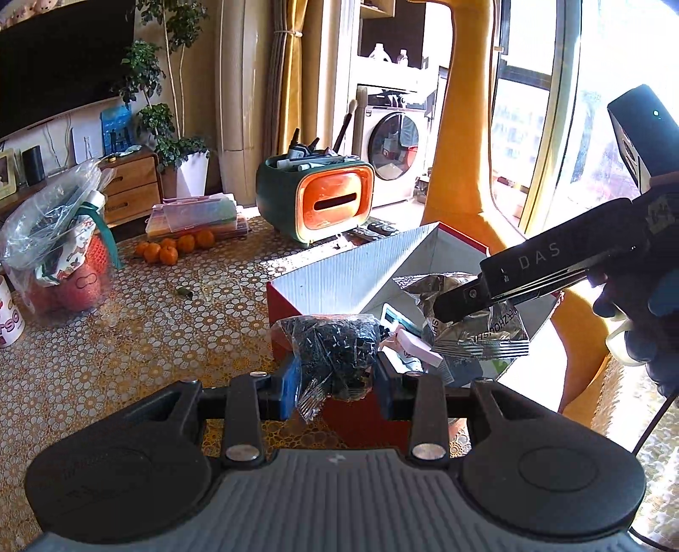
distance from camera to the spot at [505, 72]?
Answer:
About 1.90m.
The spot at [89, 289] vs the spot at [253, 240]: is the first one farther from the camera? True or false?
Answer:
False.
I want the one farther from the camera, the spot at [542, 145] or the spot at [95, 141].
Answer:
The spot at [95, 141].
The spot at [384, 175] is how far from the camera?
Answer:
About 2.00m.
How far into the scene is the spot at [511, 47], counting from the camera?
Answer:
About 1.73m.
